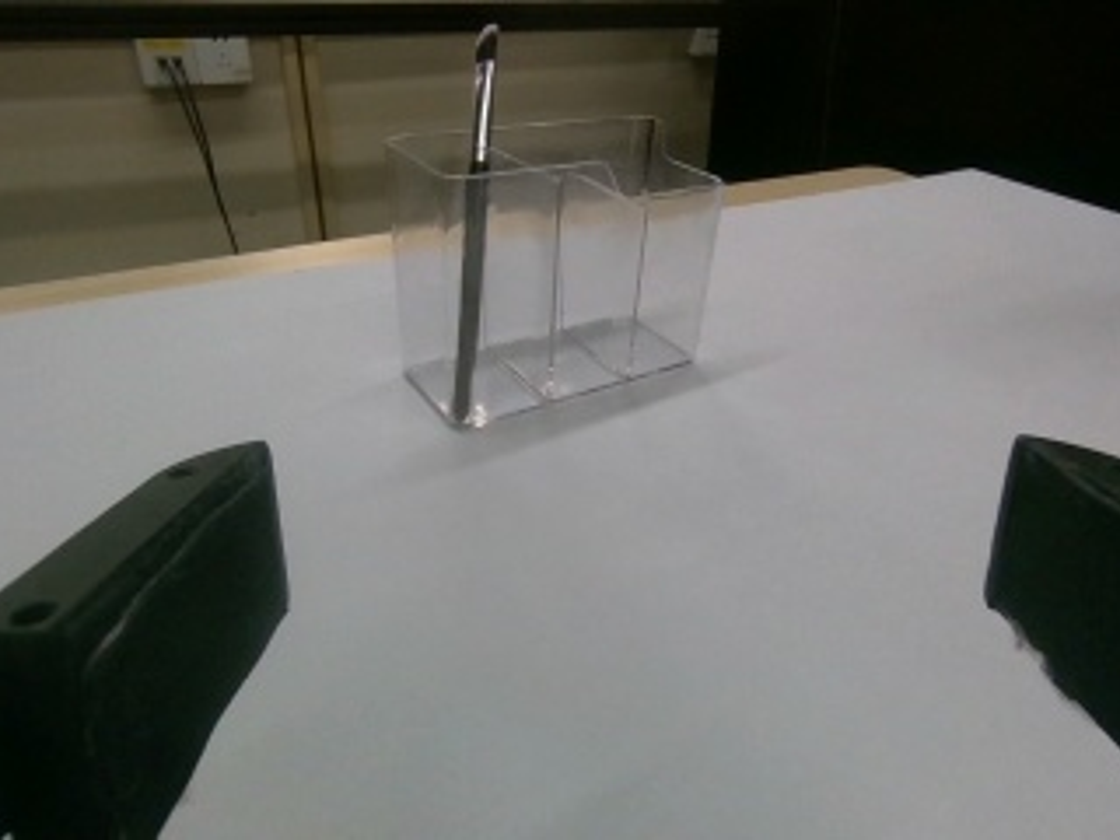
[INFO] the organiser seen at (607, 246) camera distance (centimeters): 29.2
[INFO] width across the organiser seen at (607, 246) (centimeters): 13.1
